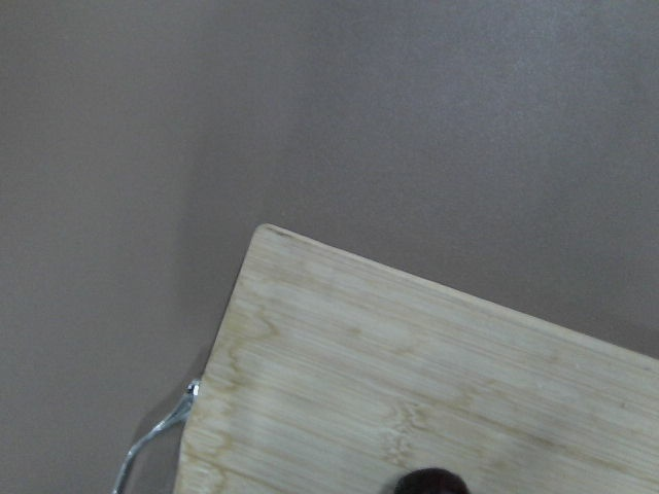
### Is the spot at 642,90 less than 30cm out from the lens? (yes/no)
yes

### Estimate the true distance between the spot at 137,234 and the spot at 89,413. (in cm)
~7.7cm

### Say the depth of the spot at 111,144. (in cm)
~19.9cm

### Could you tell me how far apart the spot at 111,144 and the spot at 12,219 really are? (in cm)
~5.4cm

